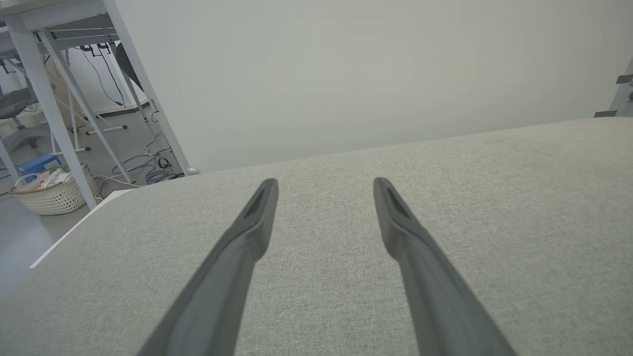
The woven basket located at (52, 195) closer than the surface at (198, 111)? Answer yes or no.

No.

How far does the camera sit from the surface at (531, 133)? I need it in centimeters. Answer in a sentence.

From where the picture was taken, the surface at (531, 133) is about 42.4 cm away.

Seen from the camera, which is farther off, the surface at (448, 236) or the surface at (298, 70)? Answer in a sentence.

In this photo, of the surface at (448, 236) and the surface at (298, 70), the more distant one is the surface at (298, 70).

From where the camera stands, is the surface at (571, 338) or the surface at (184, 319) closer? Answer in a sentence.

Of the surface at (571, 338) and the surface at (184, 319), the camera is closer to the surface at (184, 319).

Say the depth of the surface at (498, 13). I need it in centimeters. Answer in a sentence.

Measured from the camera, the surface at (498, 13) is 49.7 cm away.

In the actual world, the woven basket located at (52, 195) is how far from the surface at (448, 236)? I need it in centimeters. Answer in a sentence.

The surface at (448, 236) lies at a distance from the woven basket located at (52, 195) of about 156.4 cm.

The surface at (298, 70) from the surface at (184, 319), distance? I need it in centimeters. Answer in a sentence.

As the crow flies, the surface at (298, 70) to the surface at (184, 319) is 58.8 cm.

